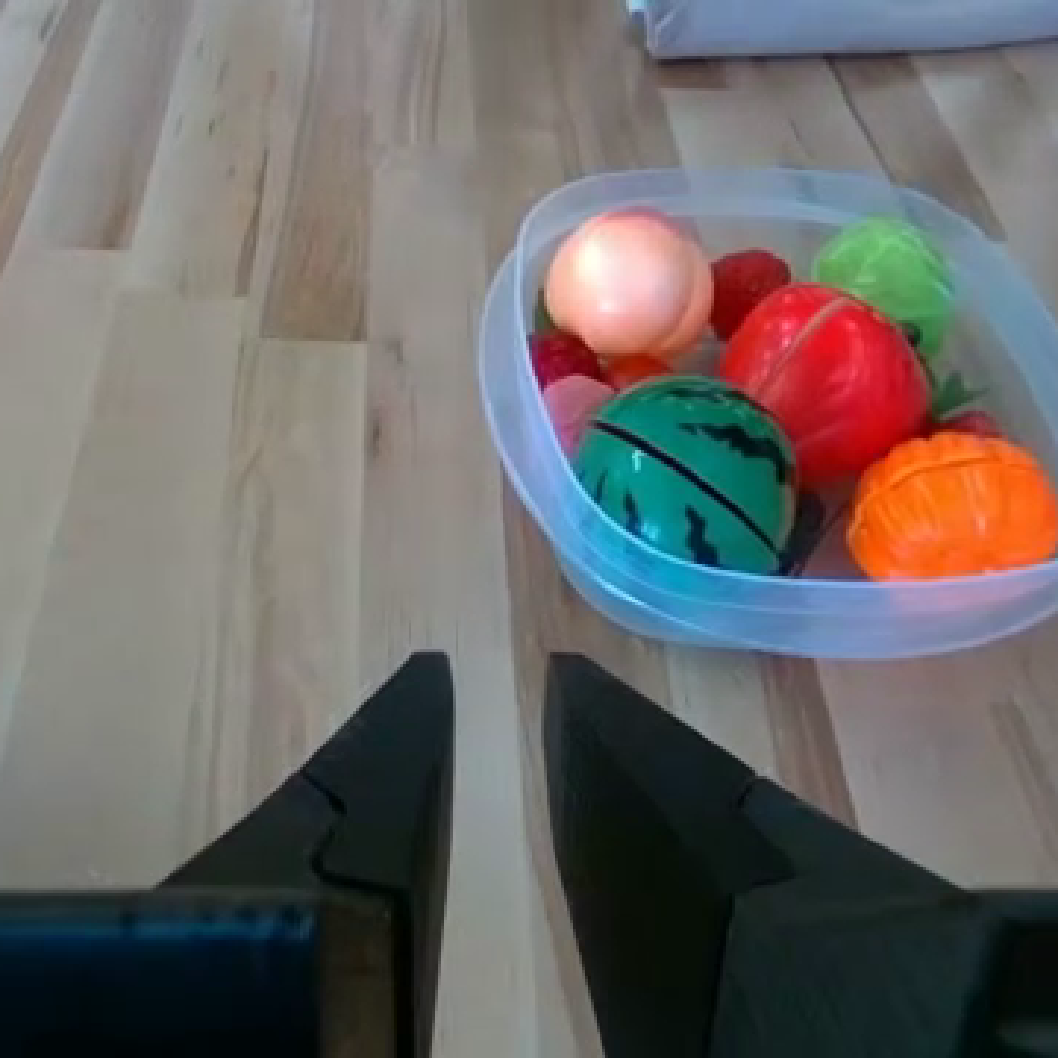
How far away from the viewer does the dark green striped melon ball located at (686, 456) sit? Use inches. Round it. 9
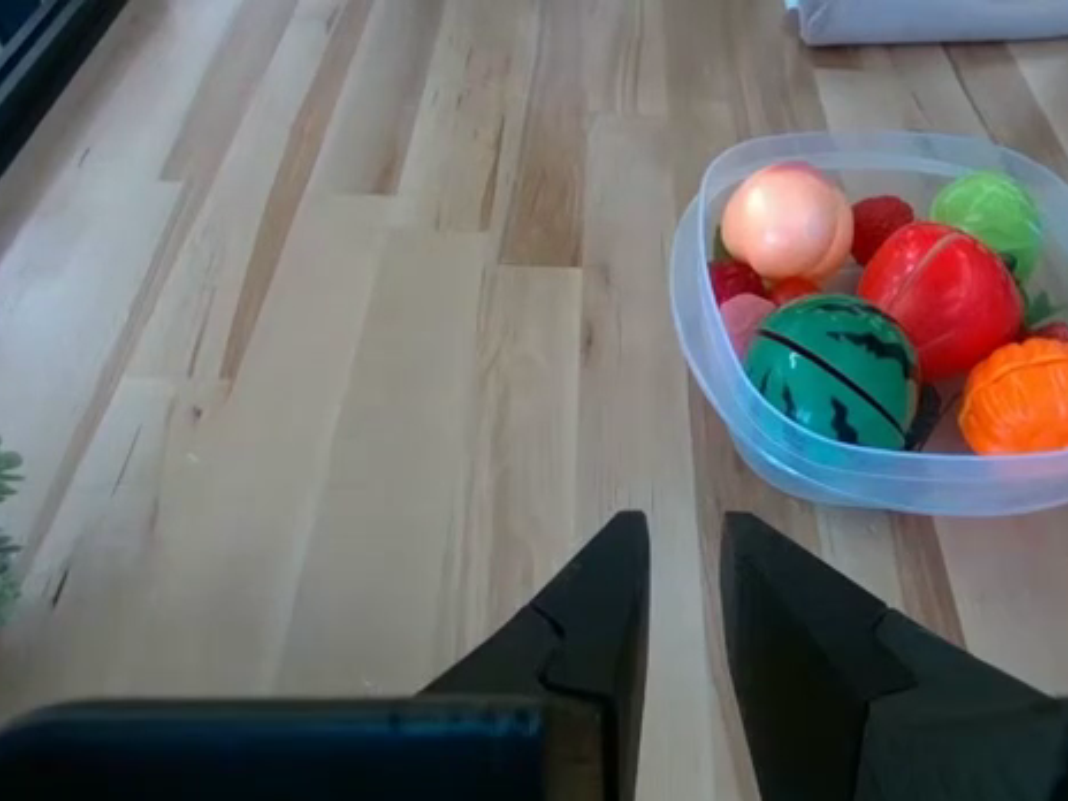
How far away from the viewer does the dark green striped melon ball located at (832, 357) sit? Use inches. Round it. 9
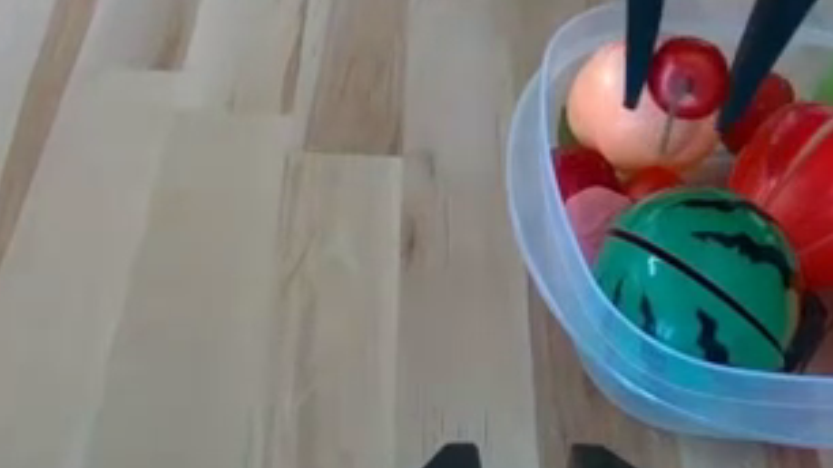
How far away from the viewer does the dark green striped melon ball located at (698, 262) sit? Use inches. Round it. 9
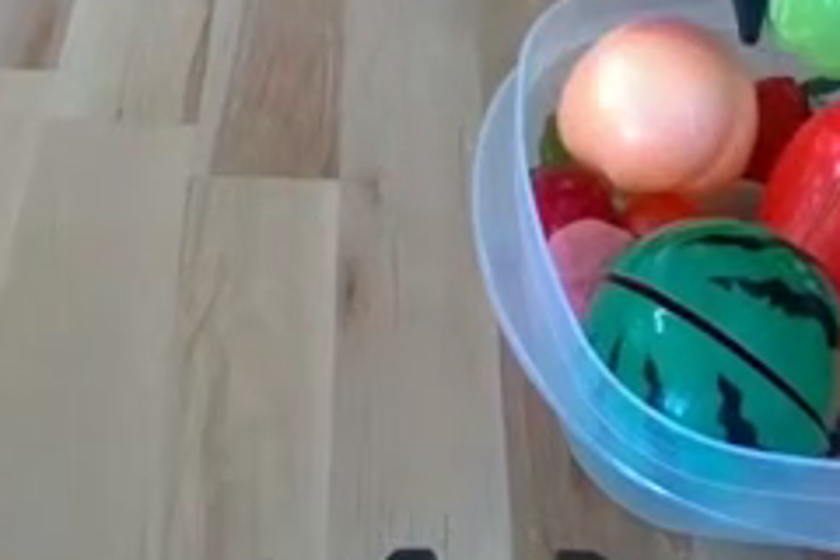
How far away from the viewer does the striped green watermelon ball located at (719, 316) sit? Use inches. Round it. 10
